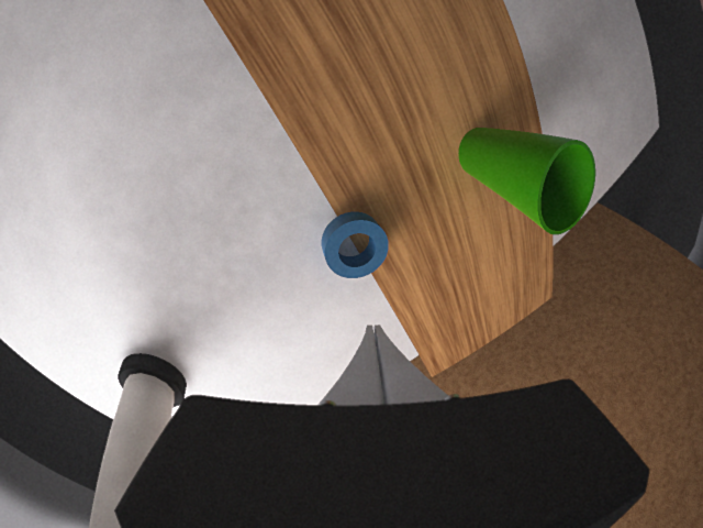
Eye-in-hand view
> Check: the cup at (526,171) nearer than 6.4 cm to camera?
No
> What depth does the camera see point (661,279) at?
It's roughly 39.1 cm from the lens.
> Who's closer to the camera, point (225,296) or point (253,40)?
Closer: point (253,40)
